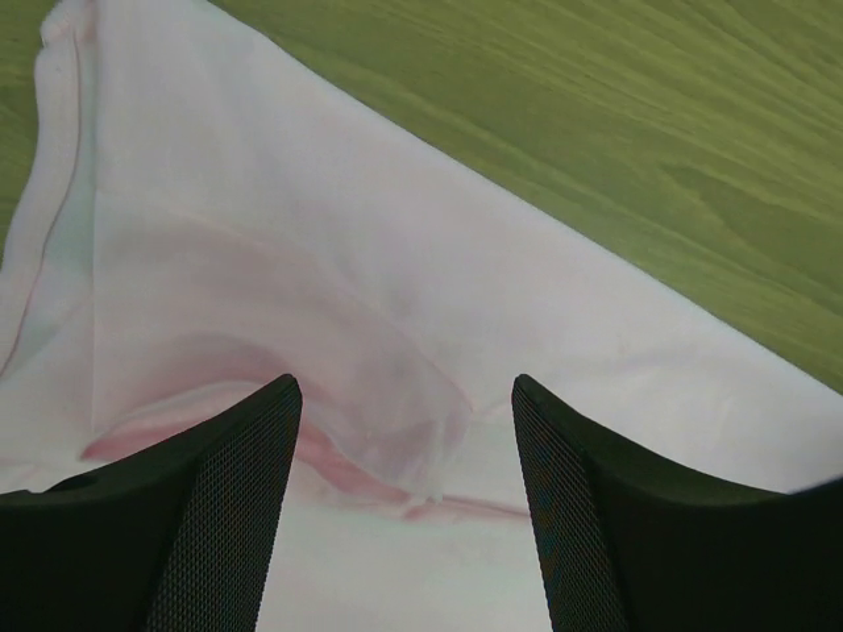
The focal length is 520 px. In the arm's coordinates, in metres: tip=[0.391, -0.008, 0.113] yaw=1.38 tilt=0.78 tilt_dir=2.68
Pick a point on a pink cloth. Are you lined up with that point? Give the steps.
Pink cloth: pixel (227, 227)
Going straight down, the gripper lands at: (358, 337)
Gap right in the image: about -0.055 m
Gap up in the image: about 0.049 m
Image right, in the arm's axes = (cos(yaw), sin(yaw)) = (cos(1.38), sin(1.38)) = (0.190, 0.982)
Image up, in the arm's axes = (-sin(yaw), cos(yaw)) = (-0.982, 0.190)
Move = gap right * image right + gap up * image up = -0.055 * (0.190, 0.982) + 0.049 * (-0.982, 0.190) = (-0.059, -0.045) m
New position = tip + move = (0.391, -0.008) + (-0.059, -0.045) = (0.332, -0.053) m
Distance to move = sqrt((-0.059)^2 + (-0.045)^2) = 0.074 m
Lined up (within 0.02 m)? 0.074 >= 0.02, so no
